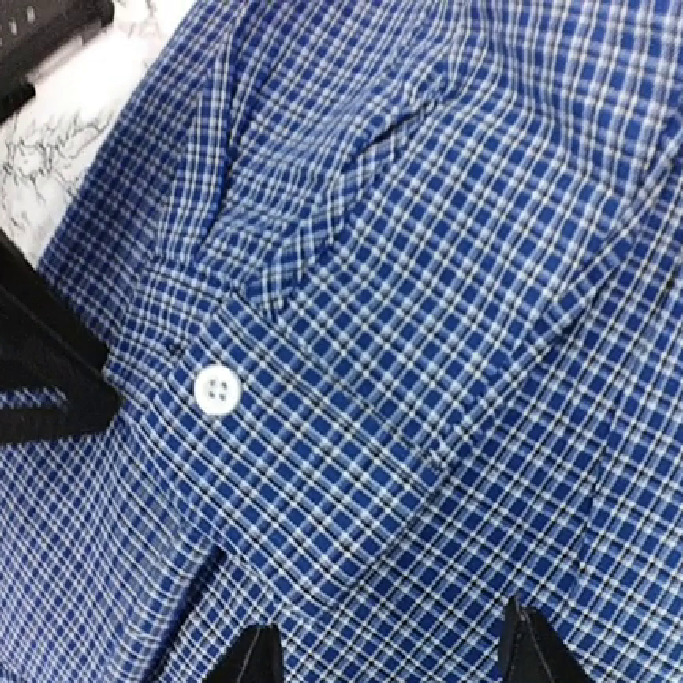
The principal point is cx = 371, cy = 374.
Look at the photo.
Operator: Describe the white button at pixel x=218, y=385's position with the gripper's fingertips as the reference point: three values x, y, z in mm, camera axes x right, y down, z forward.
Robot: (-41, -49, 42)
